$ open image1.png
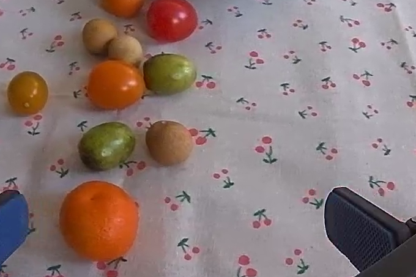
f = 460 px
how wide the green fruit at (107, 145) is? 3.6 cm
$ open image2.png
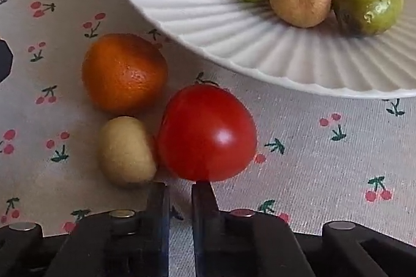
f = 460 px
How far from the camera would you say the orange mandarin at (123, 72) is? 18.5 cm
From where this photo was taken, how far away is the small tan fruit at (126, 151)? 17.3 cm
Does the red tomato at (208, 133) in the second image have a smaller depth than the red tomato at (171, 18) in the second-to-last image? Yep
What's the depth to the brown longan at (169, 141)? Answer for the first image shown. 26.6 cm
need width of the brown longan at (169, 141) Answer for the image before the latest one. 2.9 cm
